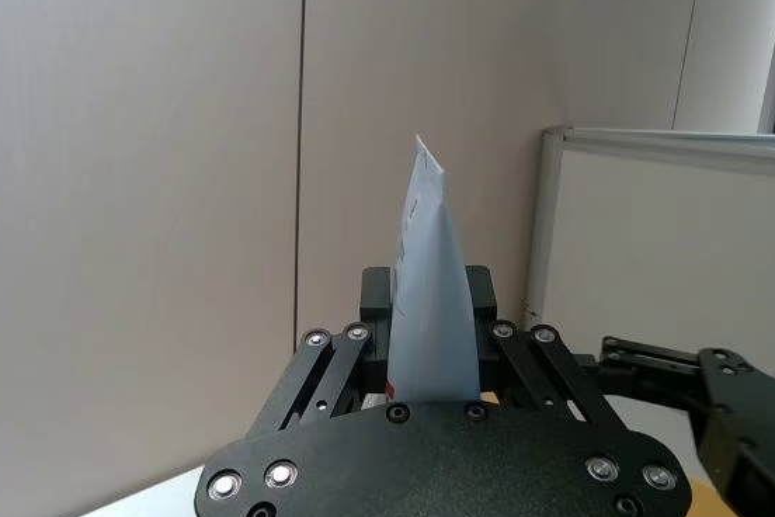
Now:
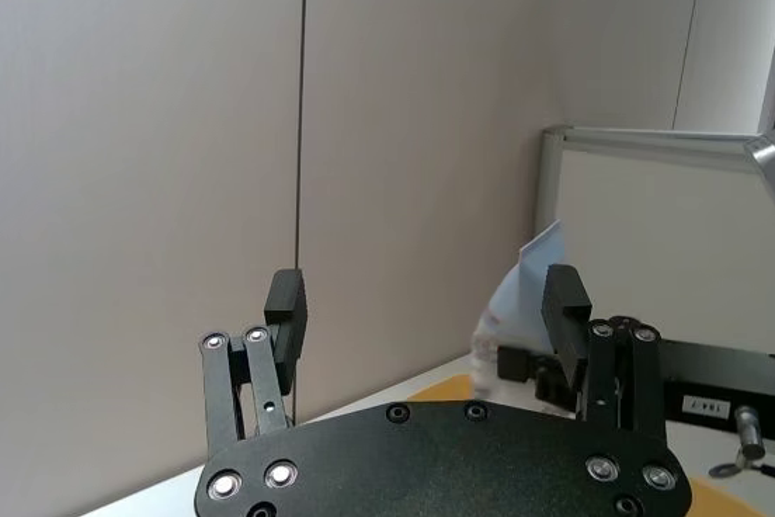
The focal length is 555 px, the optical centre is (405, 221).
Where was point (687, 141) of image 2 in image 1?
[686, 141]
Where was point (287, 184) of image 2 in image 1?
[287, 185]
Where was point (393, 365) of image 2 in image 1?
hidden
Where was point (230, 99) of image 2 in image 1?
[231, 99]
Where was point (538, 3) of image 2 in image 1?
[538, 4]
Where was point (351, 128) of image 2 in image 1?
[351, 129]
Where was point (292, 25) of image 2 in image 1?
[292, 27]
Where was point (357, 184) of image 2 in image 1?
[357, 185]
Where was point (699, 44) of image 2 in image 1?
[699, 44]
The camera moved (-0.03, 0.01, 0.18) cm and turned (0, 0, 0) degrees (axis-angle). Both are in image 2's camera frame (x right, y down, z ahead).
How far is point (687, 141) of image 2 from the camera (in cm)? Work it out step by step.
In image 1: (686, 141)
Lens distortion: small
Without the rotation = (686, 141) rotated by (0, 0, 0) degrees = (686, 141)
Parallax in x = 686 - 687 = -1 px, too small to triangulate
Estimated depth ≈ 78.9 cm
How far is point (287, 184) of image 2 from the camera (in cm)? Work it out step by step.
In image 1: (287, 185)
Lens distortion: small
Without the rotation = (287, 185) rotated by (0, 0, 0) degrees = (287, 185)
Parallax in y = 185 - 184 = 1 px, too small to triangulate
Estimated depth ≈ 59.9 cm
